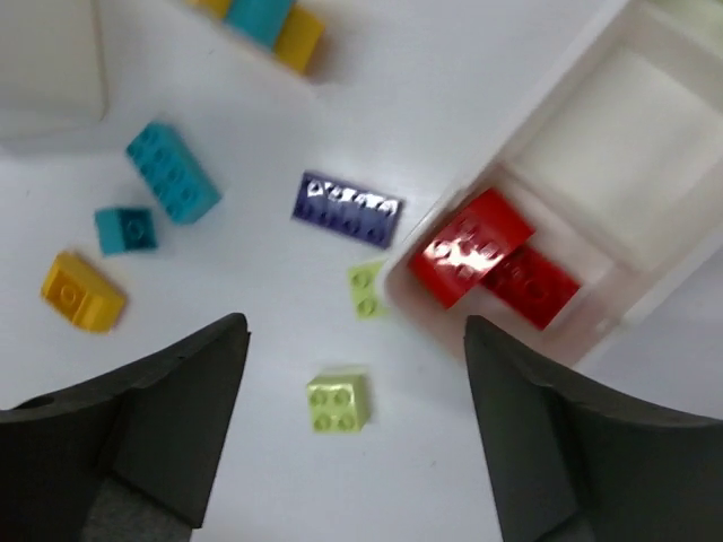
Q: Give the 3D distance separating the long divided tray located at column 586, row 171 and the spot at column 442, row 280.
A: Between the long divided tray located at column 586, row 171 and the spot at column 442, row 280, the distance is 10.1 cm.
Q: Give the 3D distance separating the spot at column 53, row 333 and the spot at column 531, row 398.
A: Between the spot at column 53, row 333 and the spot at column 531, row 398, the distance is 39.1 cm.
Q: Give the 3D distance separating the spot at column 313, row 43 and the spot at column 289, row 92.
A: Between the spot at column 313, row 43 and the spot at column 289, row 92, the distance is 3.7 cm.
